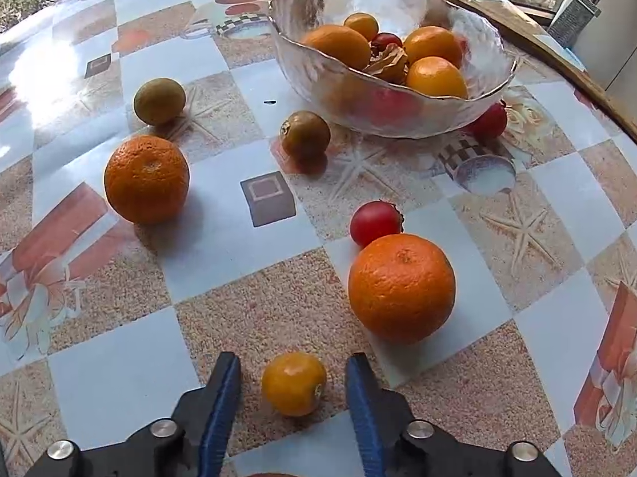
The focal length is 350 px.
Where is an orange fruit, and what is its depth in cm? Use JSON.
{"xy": [402, 279], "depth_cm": 10.7}
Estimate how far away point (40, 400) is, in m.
0.118
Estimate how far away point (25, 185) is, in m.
0.156
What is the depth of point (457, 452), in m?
0.066
